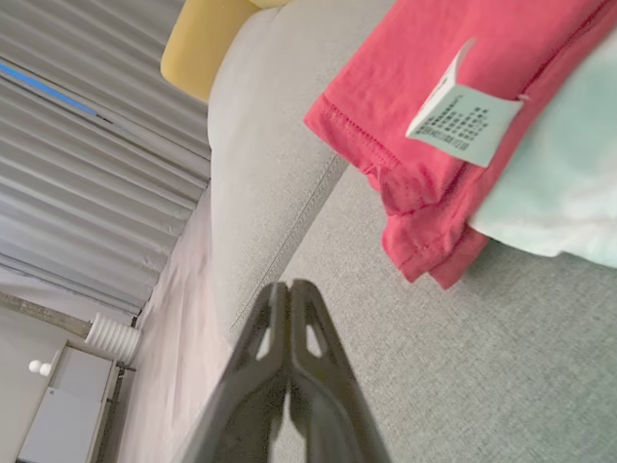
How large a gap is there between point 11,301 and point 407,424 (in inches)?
141.11

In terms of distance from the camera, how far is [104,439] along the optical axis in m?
2.895

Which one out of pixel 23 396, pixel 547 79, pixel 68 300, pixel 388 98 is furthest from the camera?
pixel 68 300

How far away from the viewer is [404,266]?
19.3cm

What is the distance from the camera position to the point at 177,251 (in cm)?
362.5

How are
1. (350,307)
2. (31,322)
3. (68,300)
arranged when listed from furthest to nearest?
(68,300) > (31,322) > (350,307)

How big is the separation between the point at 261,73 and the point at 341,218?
88.0 cm

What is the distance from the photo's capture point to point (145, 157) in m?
3.601

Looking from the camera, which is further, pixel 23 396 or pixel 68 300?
pixel 68 300

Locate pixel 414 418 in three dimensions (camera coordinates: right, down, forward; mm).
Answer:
(43, 76, 194)

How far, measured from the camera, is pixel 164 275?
3.738 meters

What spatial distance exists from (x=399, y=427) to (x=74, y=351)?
3.165 metres

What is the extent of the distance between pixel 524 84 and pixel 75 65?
3711 millimetres

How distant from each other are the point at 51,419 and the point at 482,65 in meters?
2.824

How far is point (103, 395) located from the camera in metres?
2.714

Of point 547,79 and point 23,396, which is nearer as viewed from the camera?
point 547,79

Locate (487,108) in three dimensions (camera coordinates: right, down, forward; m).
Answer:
(0.057, -0.039, 0.158)

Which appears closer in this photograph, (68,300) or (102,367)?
(102,367)

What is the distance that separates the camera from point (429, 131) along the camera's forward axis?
0.544ft

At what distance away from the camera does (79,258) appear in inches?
149.79

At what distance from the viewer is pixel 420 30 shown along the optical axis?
0.215 meters

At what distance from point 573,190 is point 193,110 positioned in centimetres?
358.0

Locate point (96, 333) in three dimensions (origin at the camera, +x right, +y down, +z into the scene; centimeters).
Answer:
(-147.3, 71.0, 322.4)
